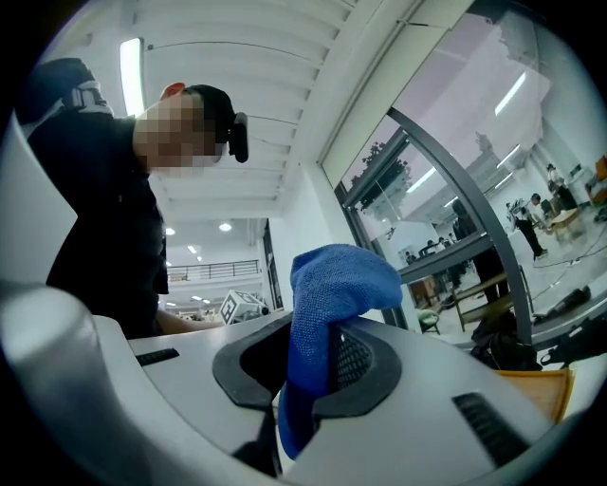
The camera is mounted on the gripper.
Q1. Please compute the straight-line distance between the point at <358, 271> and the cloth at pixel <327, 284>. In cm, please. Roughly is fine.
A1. I get 2 centimetres.

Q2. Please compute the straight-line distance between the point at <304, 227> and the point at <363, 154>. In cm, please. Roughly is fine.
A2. I get 99 centimetres.

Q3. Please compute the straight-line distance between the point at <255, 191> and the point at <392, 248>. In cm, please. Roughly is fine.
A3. I get 219 centimetres.

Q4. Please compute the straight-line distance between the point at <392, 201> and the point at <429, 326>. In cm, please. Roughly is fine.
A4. I get 145 centimetres.

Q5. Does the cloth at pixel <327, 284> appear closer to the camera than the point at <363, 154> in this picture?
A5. yes

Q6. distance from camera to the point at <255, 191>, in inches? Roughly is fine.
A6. Close to 90 inches.

